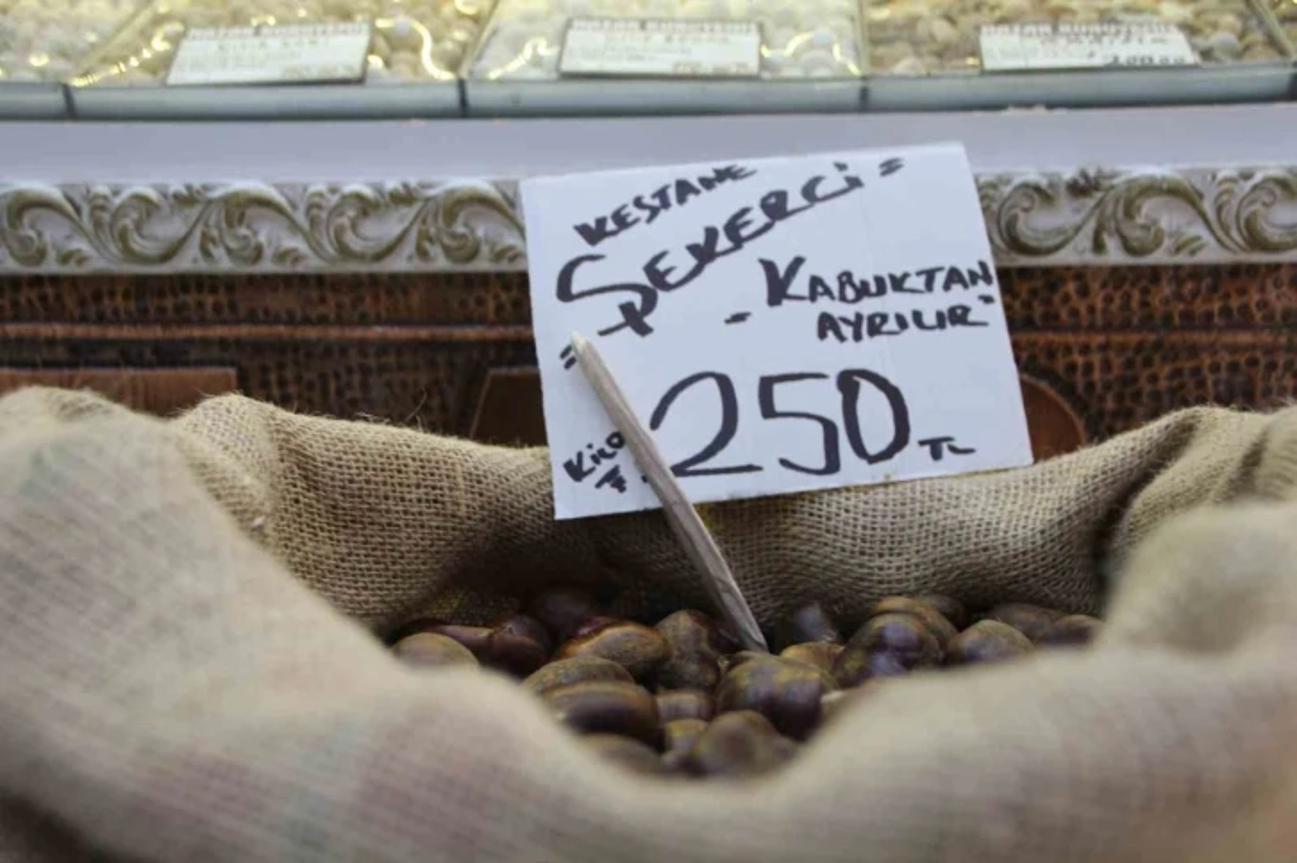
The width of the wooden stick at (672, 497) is 8 mm.
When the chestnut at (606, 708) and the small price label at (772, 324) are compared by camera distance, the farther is the small price label.
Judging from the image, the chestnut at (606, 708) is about 30 mm long.
